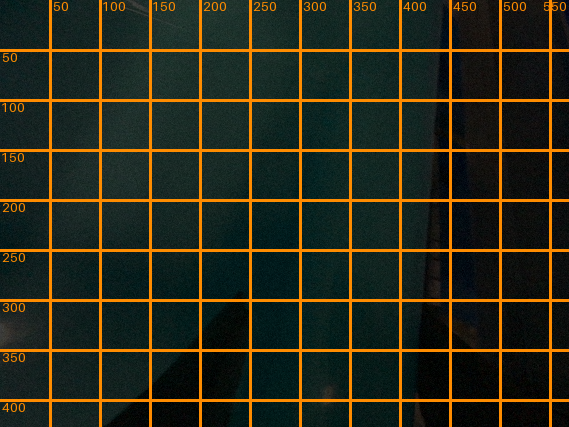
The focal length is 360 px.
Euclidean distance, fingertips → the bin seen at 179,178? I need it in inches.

around 3.6 inches

